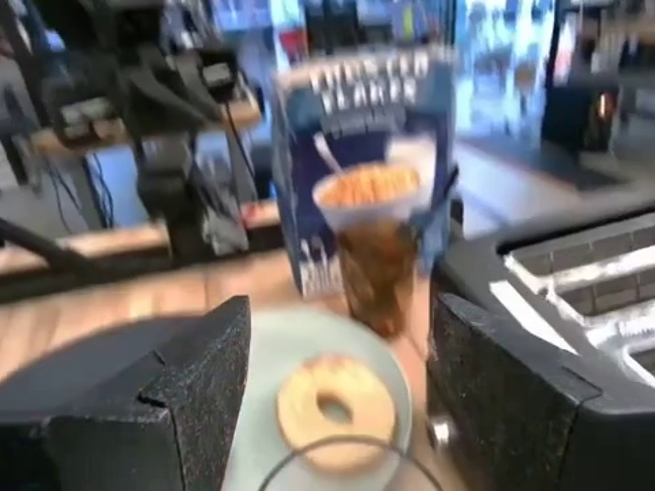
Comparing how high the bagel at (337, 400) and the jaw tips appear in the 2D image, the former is lower.
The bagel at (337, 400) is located 309 mm from the end effector's fingertips.
